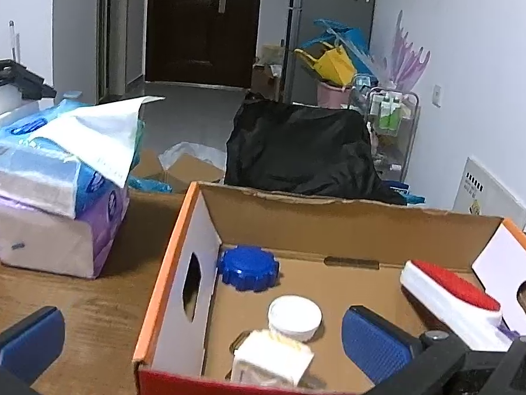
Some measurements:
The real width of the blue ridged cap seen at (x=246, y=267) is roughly two inches.
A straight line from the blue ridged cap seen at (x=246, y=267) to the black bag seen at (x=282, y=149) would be forty-four inches long.
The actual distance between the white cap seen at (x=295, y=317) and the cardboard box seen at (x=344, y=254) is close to five inches.
